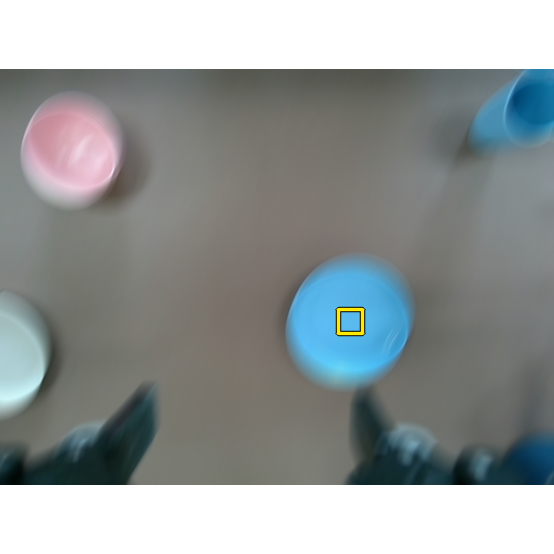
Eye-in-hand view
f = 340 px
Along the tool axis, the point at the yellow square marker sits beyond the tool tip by 0.395 meters.
